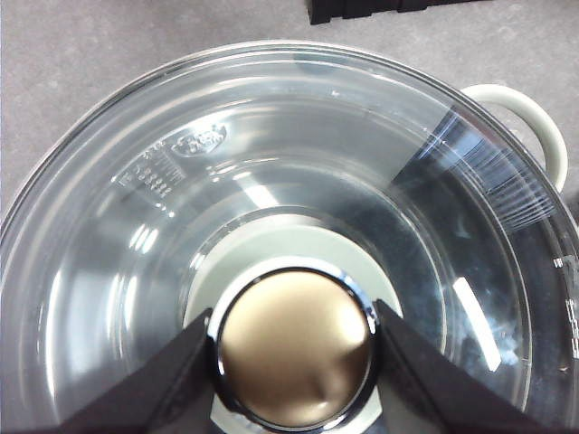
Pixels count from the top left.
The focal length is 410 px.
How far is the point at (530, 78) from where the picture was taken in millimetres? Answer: 340 millimetres.
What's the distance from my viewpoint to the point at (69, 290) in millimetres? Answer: 187 millimetres.
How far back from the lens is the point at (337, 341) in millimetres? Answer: 105 millimetres.
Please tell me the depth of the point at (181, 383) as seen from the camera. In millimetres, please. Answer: 88 millimetres.
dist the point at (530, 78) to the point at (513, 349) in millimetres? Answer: 246 millimetres.
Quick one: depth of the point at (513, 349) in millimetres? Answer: 192 millimetres.
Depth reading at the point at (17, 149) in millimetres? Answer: 315 millimetres.
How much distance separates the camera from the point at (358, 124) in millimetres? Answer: 204 millimetres.
